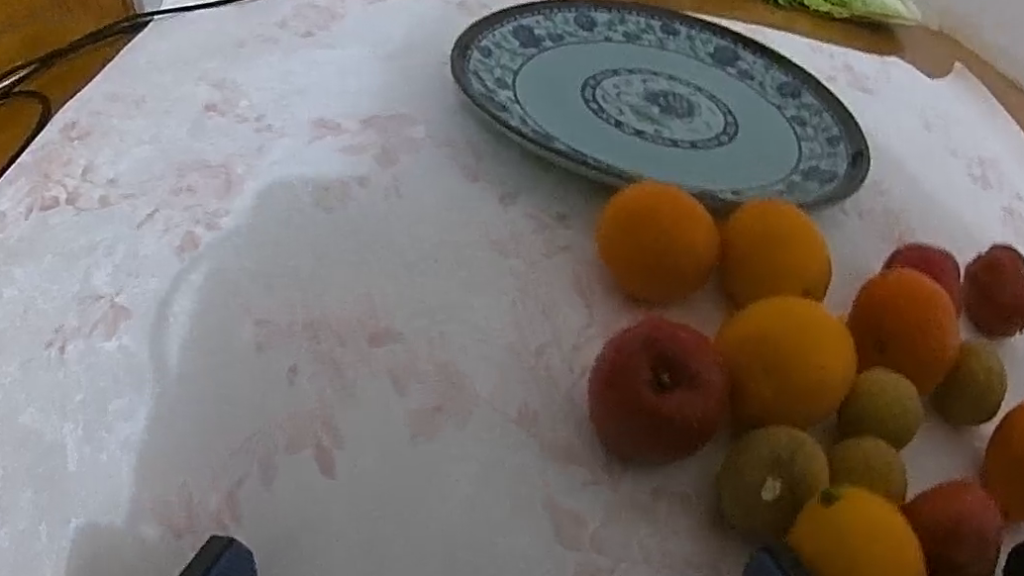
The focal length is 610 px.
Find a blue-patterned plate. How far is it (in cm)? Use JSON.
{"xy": [616, 91], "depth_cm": 23.2}
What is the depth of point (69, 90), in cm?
26.1
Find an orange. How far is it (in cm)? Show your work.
Location: (655, 230)
Opposite edges: (626, 187), (690, 293)
Size in the image = sqrt((690 - 626)^2 + (293 - 187)^2) = 124 px
Real size ≈ 3.3 cm
Depth = focal length * real size / size in the image = 610 * 3.3 / 124 = 16.2 cm
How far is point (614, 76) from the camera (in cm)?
24.1
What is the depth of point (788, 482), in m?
0.113
